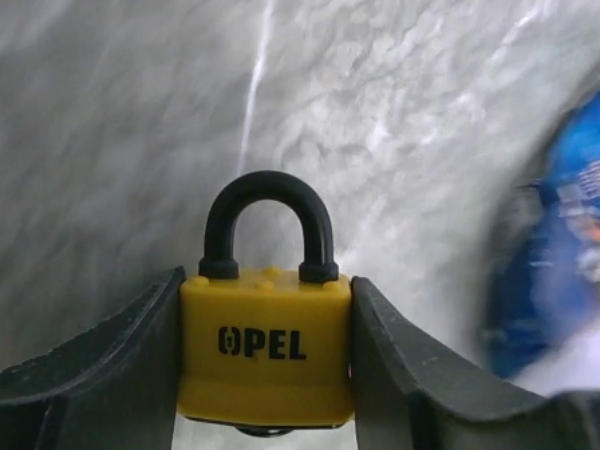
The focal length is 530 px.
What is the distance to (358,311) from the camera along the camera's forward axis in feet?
0.396

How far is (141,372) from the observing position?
0.309 feet

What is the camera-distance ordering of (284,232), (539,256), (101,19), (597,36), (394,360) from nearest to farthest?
(394,360) < (101,19) < (284,232) < (539,256) < (597,36)

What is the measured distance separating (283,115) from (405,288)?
0.133 meters

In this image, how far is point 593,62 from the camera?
0.386 metres

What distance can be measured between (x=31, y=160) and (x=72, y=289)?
0.113 feet

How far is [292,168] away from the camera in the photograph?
176mm

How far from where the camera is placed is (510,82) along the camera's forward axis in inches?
11.30

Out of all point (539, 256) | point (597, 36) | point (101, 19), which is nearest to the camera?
point (101, 19)

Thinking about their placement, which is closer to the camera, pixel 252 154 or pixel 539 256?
pixel 252 154

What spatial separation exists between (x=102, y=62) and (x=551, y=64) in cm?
29.4

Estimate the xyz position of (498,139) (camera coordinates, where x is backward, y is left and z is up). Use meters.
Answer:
(-0.298, -0.113, 0.048)

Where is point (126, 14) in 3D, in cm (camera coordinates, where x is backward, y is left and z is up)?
(-11.9, 4.0, 4.8)

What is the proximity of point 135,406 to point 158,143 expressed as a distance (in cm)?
6.9

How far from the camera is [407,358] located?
8.7cm

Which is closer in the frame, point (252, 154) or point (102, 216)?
point (102, 216)

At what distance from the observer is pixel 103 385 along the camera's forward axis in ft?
0.248

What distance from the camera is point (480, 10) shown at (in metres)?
0.239

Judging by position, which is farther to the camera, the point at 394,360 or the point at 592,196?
the point at 592,196

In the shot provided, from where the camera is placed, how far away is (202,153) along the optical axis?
147 millimetres

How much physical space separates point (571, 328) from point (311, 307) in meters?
0.290

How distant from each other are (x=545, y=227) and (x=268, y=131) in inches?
7.87

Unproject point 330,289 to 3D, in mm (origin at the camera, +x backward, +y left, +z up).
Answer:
(-131, -7, -16)
